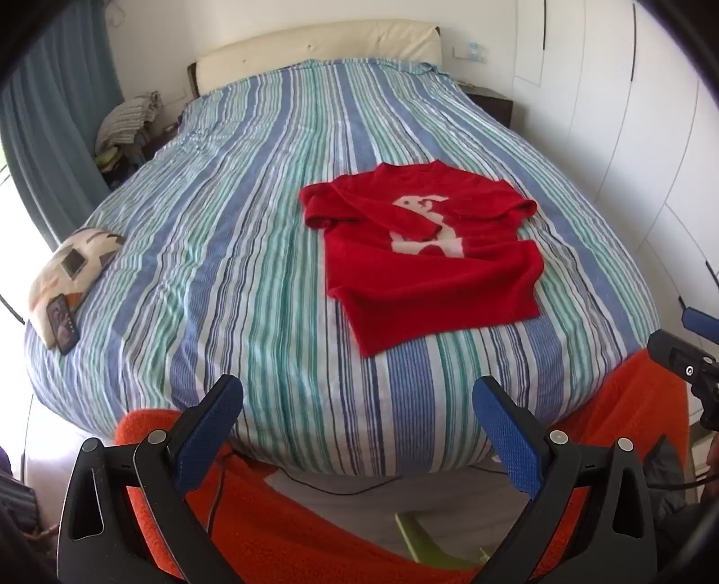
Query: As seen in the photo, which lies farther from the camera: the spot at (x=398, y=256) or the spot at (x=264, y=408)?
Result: the spot at (x=398, y=256)
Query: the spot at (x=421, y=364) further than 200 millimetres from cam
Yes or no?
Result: yes
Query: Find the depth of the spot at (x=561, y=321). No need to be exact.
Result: 343 millimetres
